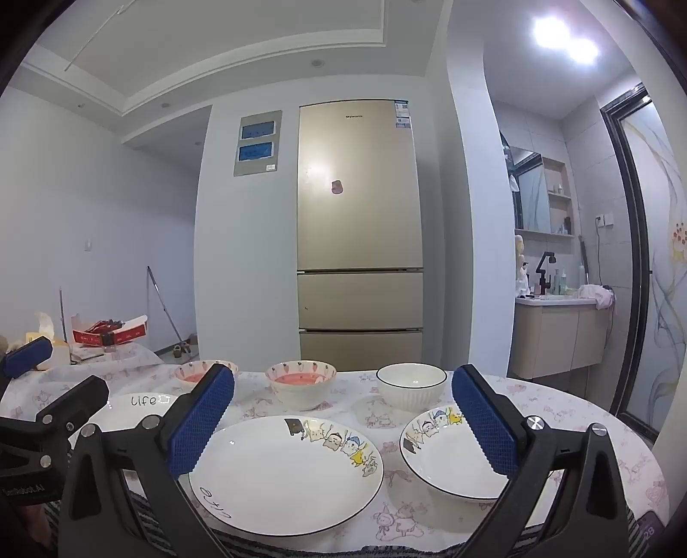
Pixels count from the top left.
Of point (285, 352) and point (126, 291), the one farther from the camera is point (126, 291).
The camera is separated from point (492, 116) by 1002 millimetres.
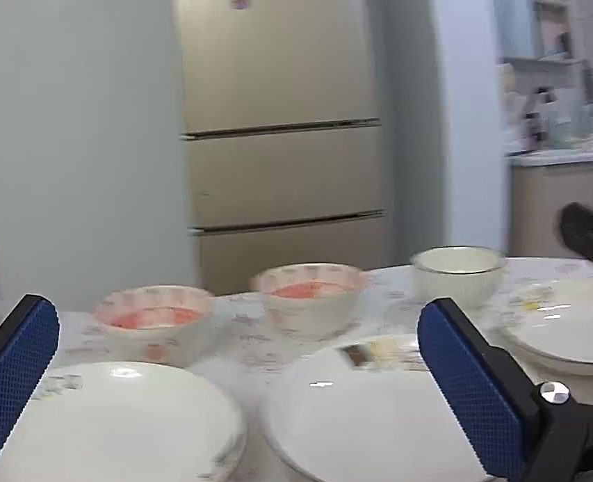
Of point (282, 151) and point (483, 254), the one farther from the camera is point (282, 151).
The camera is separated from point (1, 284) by 1495 millimetres.
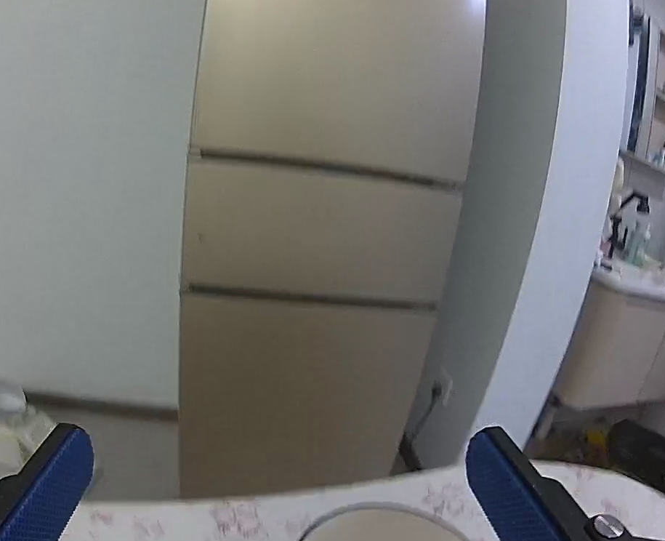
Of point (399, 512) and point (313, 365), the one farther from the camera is point (313, 365).
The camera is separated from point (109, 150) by 1134 millimetres.
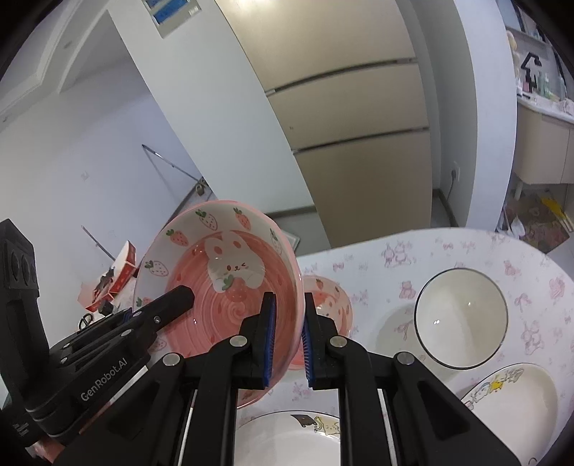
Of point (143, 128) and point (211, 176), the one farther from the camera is point (143, 128).
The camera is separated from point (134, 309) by 121 millimetres.
